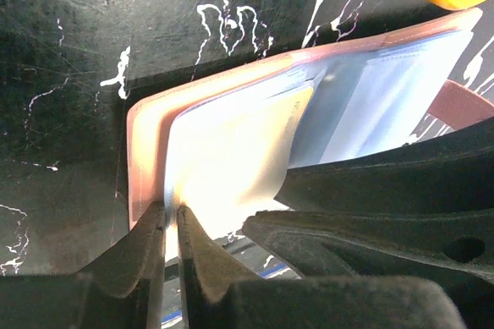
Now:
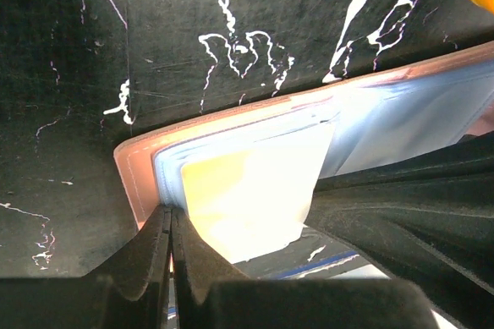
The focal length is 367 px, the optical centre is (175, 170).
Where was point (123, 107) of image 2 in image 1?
[119, 79]
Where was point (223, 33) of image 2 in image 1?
[218, 5]
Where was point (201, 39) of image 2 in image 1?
[199, 9]
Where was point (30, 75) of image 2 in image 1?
[34, 32]
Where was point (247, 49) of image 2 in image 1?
[236, 24]
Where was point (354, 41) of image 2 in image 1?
[320, 26]
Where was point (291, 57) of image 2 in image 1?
[271, 37]
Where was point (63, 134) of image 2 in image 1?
[56, 107]
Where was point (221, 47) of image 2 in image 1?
[215, 20]
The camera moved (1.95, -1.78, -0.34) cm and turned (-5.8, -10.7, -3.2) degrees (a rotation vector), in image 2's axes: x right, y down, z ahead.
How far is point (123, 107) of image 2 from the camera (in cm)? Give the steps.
Same point in image 1: (119, 79)
Lens distortion: small
Corrected for the turn = (119, 79) rotated by (5.8, 10.7, 3.2) degrees = (194, 38)
Disparity in x = 194 - 123 = 71 px
Pixels from centre = 194 - 175 = 19 px
Depth = (focal length × move right - pixels from centre × move ahead) / disparity = (367 × 1.95 - 19 × (-0.34)) / 71 = (715.65 - (-6.46)) / 71 = 722.11 / 71 = 10.2 cm
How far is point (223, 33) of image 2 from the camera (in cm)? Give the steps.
Same point in image 1: (218, 5)
Lens distortion: small
Corrected for the turn = (218, 5) rotated by (5.8, 10.7, 3.2) degrees = (306, -46)
Disparity in x = 306 - 223 = 83 px
Pixels from centre = 306 - 175 = 131 px
Depth = (focal length × move right - pixels from centre × move ahead) / disparity = (367 × 1.95 - 131 × (-0.34)) / 83 = (715.65 - (-44.54)) / 83 = 760.19 / 83 = 9.2 cm
